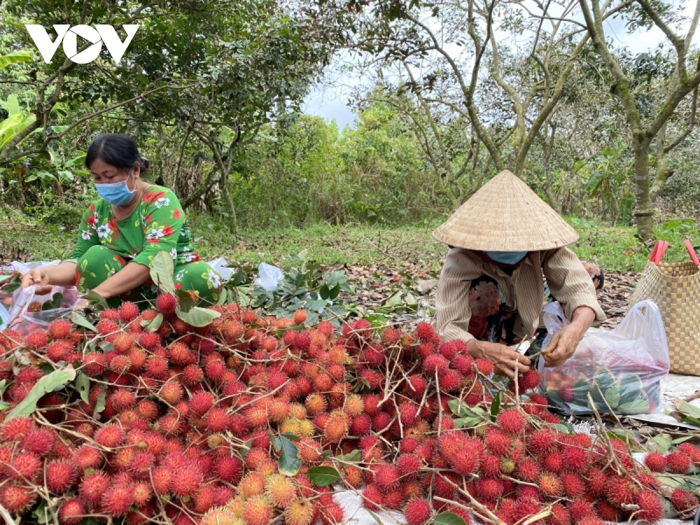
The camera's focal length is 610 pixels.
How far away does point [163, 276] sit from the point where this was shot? Around 1.58 meters.
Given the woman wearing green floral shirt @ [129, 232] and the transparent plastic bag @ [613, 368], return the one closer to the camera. The transparent plastic bag.
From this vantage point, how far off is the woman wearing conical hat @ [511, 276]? Around 1.95 meters.
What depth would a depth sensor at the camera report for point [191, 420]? Around 1.35 meters.
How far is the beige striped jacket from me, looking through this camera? Around 1.97 meters.
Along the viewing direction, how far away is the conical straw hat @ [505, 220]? Around 1.77 meters.
